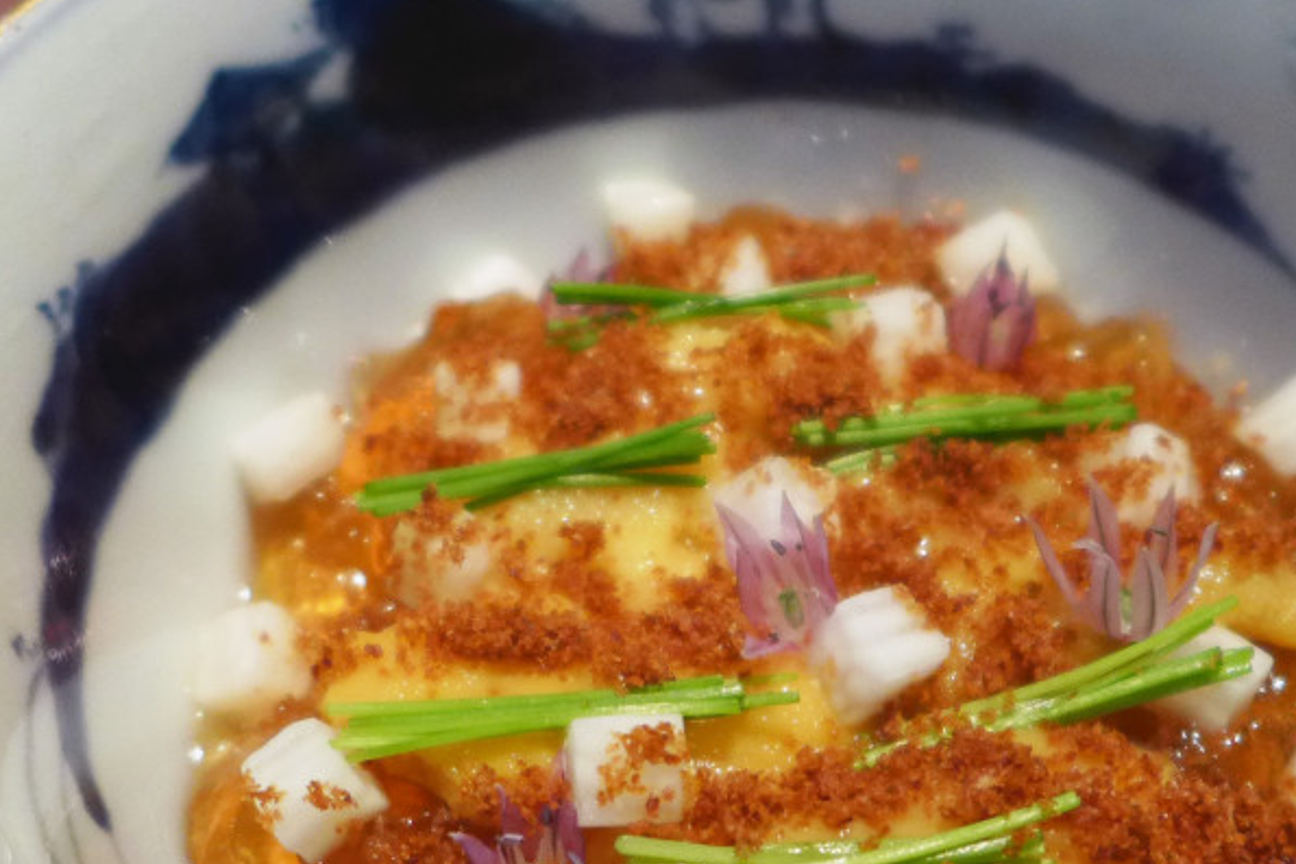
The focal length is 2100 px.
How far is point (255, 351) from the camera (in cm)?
17.7
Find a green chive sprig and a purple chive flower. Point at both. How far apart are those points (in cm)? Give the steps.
Green chive sprig: pixel (526, 712), depth ≈ 14.9 cm
Purple chive flower: pixel (1146, 571), depth ≈ 15.6 cm
Gap in the image plane ≈ 4.6 cm
Depth gap = 15.6 - 14.9 = 0.7 cm
Total distance = √(gap in the image plane² + depth gap²) = √(4.6² + 0.7²) = 4.7 cm
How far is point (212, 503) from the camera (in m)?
0.172
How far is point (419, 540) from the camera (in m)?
0.163
